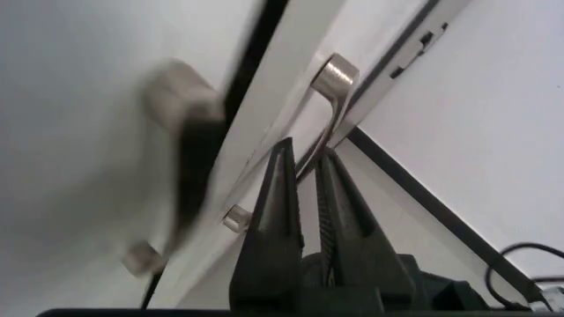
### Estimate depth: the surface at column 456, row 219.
89.3 cm

